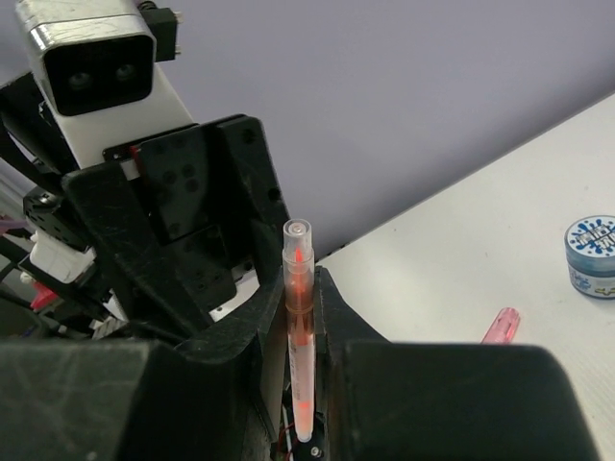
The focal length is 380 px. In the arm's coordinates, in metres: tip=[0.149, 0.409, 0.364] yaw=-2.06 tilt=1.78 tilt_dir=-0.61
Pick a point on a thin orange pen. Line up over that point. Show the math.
Thin orange pen: at (299, 252)
Where the gripper would land: below the image
Gap right in the image ≈ 0.014 m
Gap up in the image ≈ -0.021 m, after correcting for the viewing angle (in raw pixels, the point is above the landing spot)
Image right, in the arm's axes = (cos(yaw), sin(yaw)) = (cos(-2.06), sin(-2.06)) = (-0.470, -0.883)
Image up, in the arm's axes = (-sin(yaw), cos(yaw)) = (0.883, -0.470)
Move = gap right × image right + gap up × image up = 0.014 × (-0.470, -0.883) + (-0.021) × (0.883, -0.470) = (-0.025, -0.002) m
Target = tip + move = (0.149, 0.409) + (-0.025, -0.002) = (0.124, 0.407) m
Distance to move = √((-0.025)² + (-0.002)²) = 0.025 m
Already lined up (within 0.02 m)? 0.025 ≥ 0.02, so no
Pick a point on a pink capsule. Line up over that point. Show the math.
Pink capsule: at (500, 327)
Where the gripper would land: below the image
Gap right in the image ≈ 0.074 m
Gap up in the image ≈ 0.179 m
Image right, in the arm's axes = (cos(yaw), sin(yaw)) = (cos(-2.06), sin(-2.06)) = (-0.470, -0.883)
Image up, in the arm's axes = (-sin(yaw), cos(yaw)) = (0.883, -0.470)
Move = gap right × image right + gap up × image up = 0.074 × (-0.470, -0.883) + 0.179 × (0.883, -0.470) = (0.123, -0.149) m
Target = tip + move = (0.149, 0.409) + (0.123, -0.149) = (0.272, 0.260) m
Distance to move = √(0.123² + (-0.149)²) = 0.193 m
Already lined up (within 0.02 m)? 0.193 ≥ 0.02, so no
